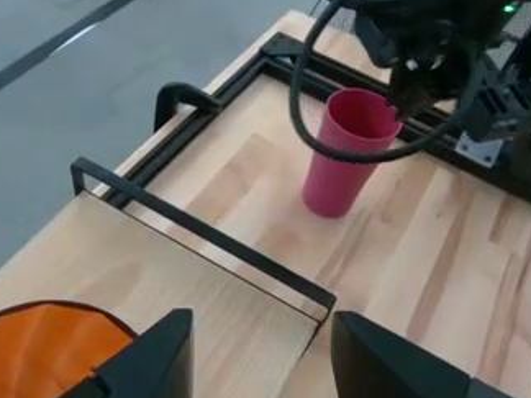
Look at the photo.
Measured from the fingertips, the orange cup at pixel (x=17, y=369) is 16.5 cm away.
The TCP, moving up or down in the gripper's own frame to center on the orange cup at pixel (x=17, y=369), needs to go 8.0 cm down.
